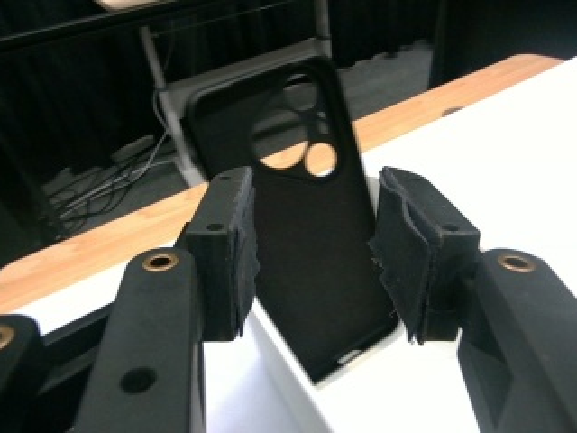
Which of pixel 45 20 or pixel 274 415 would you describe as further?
pixel 45 20

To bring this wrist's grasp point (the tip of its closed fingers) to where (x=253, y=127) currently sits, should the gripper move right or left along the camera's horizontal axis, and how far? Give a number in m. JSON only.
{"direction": "left", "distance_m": 0.027}

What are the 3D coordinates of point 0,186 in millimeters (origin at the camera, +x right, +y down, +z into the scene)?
(-908, -94, 1229)

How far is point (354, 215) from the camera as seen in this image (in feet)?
0.693

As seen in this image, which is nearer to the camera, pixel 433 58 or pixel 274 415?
pixel 274 415

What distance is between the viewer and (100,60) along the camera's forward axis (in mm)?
1694

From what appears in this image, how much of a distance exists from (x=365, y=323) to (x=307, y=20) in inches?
84.06

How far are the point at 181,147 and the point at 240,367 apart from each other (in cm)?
155.0

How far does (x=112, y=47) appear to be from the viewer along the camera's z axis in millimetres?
1691

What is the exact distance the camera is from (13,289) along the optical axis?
13.73 inches

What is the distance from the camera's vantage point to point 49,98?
1666 millimetres

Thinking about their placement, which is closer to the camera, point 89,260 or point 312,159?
point 89,260

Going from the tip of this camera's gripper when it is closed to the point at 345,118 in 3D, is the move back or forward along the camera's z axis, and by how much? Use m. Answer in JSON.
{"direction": "forward", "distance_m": 0.085}

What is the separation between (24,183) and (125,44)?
0.789 m

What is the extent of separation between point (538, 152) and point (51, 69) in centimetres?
182.0

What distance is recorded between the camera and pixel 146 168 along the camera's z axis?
6.170 feet

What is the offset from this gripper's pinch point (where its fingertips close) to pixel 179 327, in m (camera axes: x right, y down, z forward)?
(-0.027, 0.015, -0.051)

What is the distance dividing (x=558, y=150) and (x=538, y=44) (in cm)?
118.6

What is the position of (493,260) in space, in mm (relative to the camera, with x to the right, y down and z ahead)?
(40, 9, 75)

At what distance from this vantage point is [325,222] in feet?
0.674

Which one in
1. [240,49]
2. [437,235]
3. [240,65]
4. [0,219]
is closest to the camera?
[437,235]

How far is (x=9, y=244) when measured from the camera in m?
1.251

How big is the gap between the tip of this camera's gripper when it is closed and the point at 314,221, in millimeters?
91

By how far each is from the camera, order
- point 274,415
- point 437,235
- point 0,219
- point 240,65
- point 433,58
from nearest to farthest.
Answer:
1. point 437,235
2. point 274,415
3. point 0,219
4. point 433,58
5. point 240,65

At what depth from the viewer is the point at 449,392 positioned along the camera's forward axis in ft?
0.675

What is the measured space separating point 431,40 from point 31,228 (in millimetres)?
2564

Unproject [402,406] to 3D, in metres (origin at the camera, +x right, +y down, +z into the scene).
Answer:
(0.060, 0.100, 0.204)
